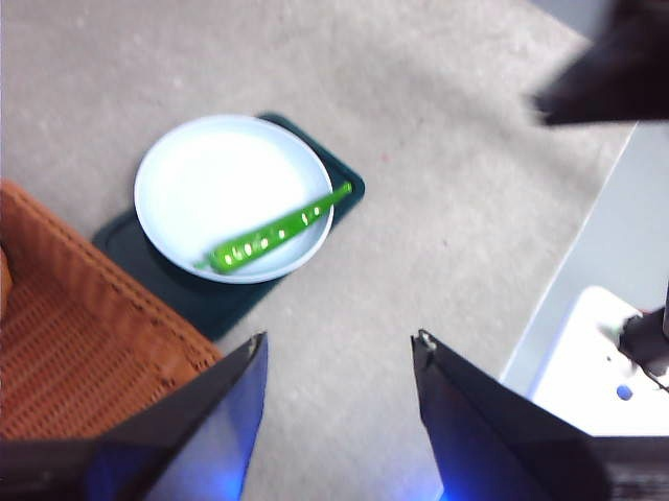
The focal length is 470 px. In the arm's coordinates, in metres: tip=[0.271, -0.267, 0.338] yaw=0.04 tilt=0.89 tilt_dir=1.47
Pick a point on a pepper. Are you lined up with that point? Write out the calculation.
Pepper: pixel (277, 231)
Going straight down, the gripper lands at: (278, 465)
Error right in the image ~ -0.016 m
Error up in the image ~ 0.225 m
Image right, in the arm's axes = (cos(yaw), sin(yaw)) = (cos(0.04), sin(0.04)) = (0.999, 0.040)
Image up, in the arm's axes = (-sin(yaw), cos(yaw)) = (-0.040, 0.999)
Move = error right * image right + error up * image up = -0.016 * (0.999, 0.040) + 0.225 * (-0.040, 0.999) = (-0.025, 0.224) m
New position = tip + move = (0.271, -0.267) + (-0.025, 0.224) = (0.246, -0.043) m
Length of the move = sqrt((-0.025)**2 + 0.224**2) = 0.225 m
Lined up (within 0.02 m)? 0.225 >= 0.02, so no
